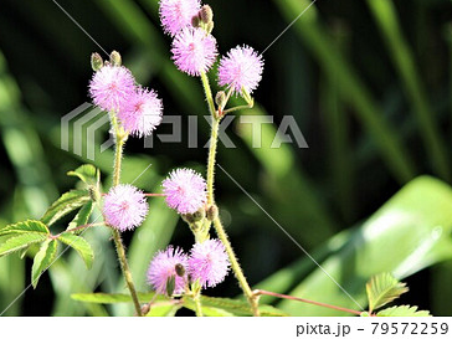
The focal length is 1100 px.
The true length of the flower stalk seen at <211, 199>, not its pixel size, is 83 millimeters.
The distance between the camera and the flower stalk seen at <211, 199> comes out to 360 millimeters.
